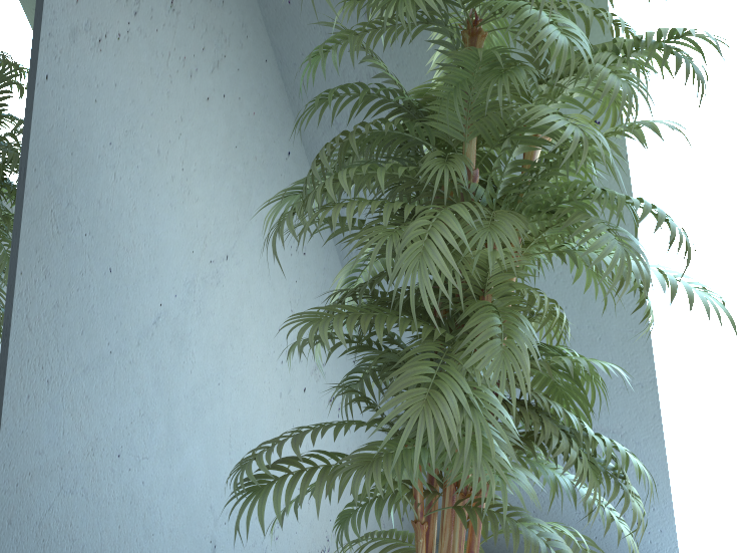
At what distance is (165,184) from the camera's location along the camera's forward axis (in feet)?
8.37

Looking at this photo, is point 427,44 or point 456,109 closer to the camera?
point 456,109

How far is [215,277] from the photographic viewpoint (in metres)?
2.74

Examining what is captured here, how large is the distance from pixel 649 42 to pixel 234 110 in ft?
4.85

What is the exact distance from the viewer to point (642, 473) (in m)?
1.72

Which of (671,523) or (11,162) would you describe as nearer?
(11,162)

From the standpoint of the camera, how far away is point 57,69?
222 cm

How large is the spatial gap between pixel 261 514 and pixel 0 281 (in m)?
0.98

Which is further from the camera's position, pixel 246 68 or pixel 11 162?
pixel 246 68

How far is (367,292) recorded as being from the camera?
6.45 ft

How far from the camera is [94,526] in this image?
2414mm

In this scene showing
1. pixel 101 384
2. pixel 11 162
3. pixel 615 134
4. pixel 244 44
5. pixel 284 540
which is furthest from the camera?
pixel 284 540

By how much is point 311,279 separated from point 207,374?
1.92 ft

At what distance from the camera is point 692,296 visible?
5.39 ft

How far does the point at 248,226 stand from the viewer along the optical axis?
9.37 feet

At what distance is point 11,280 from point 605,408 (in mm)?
1935

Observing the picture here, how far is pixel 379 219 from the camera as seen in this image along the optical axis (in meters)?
1.66

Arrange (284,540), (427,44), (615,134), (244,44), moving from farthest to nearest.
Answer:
(284,540) → (244,44) → (427,44) → (615,134)

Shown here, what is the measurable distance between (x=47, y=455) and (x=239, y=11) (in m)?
1.43

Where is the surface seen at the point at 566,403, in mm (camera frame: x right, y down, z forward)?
(439, 283, 1987)

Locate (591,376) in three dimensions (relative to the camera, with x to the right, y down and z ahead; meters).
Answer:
(0.49, 0.22, 1.98)

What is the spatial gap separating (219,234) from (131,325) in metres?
0.43

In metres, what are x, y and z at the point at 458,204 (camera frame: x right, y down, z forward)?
(0.16, -0.13, 1.57)
